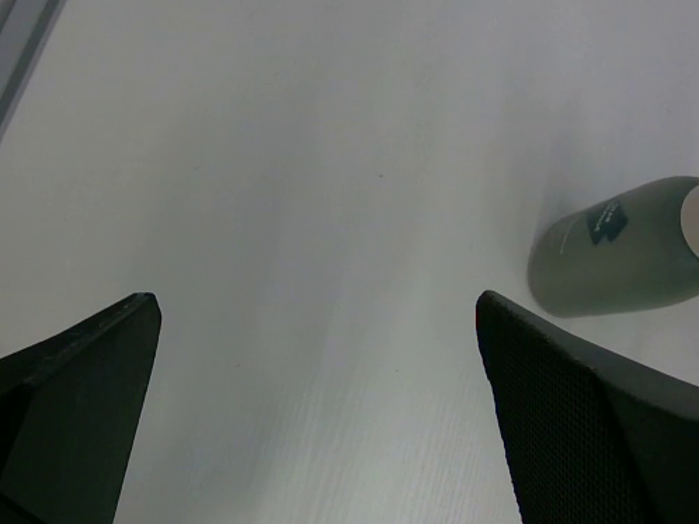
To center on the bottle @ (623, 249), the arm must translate right.
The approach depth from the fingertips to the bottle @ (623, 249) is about 4.7 in.
